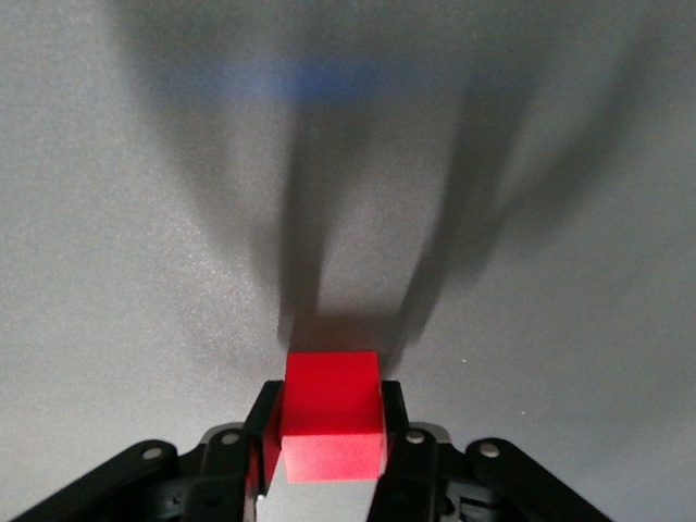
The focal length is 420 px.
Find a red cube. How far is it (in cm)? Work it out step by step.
Pixel: (330, 415)
Endpoints: (331, 353), (334, 481)
Size in pixels = sqrt((334 - 331)^2 + (481 - 353)^2) = 128 px
Real size ≈ 4.5 cm
Depth = focal length * real size / size in pixels = 420 * 4.5 / 128 = 14.8 cm
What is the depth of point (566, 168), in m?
0.12
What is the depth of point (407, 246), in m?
0.13
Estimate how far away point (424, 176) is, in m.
0.12
